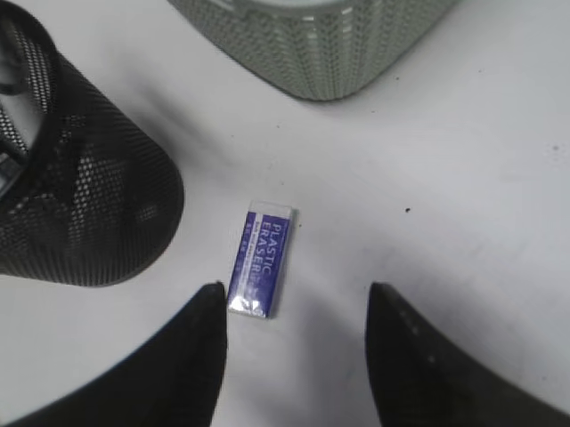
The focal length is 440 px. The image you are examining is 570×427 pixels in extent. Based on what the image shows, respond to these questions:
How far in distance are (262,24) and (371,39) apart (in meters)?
0.041

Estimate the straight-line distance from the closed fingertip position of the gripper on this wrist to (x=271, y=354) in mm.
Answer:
73

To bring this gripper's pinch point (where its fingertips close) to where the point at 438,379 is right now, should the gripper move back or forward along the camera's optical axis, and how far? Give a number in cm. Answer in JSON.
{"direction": "back", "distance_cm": 4.6}

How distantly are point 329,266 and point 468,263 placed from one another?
58 millimetres

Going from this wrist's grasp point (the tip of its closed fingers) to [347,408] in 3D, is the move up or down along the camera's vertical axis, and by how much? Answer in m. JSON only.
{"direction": "down", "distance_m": 0.049}

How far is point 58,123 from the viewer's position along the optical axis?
12.3 centimetres

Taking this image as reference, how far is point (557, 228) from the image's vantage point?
18.3 centimetres

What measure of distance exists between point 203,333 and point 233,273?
0.092 metres

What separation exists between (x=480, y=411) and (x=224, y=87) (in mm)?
193

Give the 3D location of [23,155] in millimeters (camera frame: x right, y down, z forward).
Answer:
(-96, -15, 162)

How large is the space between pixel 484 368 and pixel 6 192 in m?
0.115

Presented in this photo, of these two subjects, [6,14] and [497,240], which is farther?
[497,240]

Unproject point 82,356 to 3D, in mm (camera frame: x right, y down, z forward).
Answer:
(-90, 71, 197)

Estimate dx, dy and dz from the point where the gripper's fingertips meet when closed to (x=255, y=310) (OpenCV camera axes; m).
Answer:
(-0.015, 0.012, 0.061)

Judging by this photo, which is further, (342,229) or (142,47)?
(142,47)

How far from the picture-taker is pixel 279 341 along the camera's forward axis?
18.6cm

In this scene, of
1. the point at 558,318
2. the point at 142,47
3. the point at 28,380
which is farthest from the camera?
the point at 142,47

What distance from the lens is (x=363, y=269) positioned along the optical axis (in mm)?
190

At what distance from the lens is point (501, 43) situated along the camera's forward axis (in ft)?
0.690

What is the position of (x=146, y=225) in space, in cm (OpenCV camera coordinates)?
(-5.7, 1.2, 18.1)

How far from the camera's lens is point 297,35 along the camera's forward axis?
13.6cm

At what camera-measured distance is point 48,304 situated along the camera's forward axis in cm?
20.6

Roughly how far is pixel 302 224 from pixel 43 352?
13.0 cm

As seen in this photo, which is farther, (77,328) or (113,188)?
(77,328)

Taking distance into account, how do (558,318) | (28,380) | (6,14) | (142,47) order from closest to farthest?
(6,14), (558,318), (28,380), (142,47)

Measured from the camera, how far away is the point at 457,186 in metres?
0.194

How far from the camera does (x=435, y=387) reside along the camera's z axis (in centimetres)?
7.2
